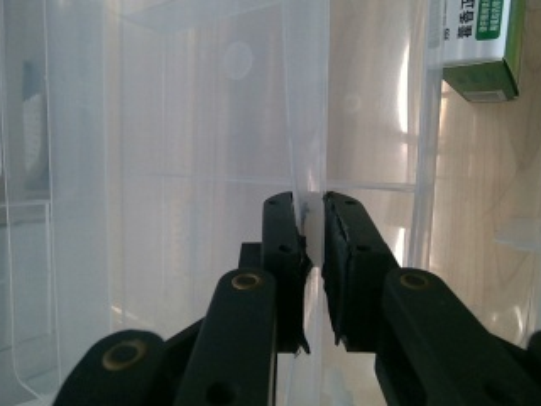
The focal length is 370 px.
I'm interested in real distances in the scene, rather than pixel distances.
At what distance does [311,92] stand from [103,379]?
101 mm

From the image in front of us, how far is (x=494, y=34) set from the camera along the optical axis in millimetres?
139

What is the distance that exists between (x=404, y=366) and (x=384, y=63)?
0.239 m

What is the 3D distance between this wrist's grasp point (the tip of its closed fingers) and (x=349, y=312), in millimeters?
39

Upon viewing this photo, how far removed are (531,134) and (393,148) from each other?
81mm

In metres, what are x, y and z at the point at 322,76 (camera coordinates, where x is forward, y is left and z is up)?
(0.120, -0.017, 0.041)

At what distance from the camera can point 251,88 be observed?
192 millimetres

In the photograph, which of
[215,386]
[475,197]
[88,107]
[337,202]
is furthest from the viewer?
[88,107]

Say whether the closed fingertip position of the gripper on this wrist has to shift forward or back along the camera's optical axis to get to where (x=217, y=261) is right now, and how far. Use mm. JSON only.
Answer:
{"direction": "forward", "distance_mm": 108}

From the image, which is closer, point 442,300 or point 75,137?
point 442,300

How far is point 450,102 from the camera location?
235 millimetres

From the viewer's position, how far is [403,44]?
25.0 centimetres

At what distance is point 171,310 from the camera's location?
24.6 centimetres

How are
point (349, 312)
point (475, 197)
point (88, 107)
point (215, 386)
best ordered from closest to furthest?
point (215, 386)
point (349, 312)
point (475, 197)
point (88, 107)

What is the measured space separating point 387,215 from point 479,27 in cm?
14.6

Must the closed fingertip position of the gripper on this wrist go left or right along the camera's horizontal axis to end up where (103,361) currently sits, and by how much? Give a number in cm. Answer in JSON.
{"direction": "left", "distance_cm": 3.6}

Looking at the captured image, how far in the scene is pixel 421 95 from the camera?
24.4cm

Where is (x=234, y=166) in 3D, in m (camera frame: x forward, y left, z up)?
(0.203, 0.020, 0.020)

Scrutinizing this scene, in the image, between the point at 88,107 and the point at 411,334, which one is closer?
the point at 411,334

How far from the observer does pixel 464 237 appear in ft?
0.773

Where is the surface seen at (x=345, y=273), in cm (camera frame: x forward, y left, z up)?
(8.0, -1.6, -1.5)

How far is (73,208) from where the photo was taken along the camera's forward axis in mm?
280

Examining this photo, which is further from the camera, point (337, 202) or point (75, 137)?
point (75, 137)

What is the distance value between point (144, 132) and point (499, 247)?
0.235 metres

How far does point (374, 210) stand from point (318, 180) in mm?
166

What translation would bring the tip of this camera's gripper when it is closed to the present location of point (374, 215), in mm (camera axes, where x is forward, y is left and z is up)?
(160, -66, -8)

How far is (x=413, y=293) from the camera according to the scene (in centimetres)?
6.8
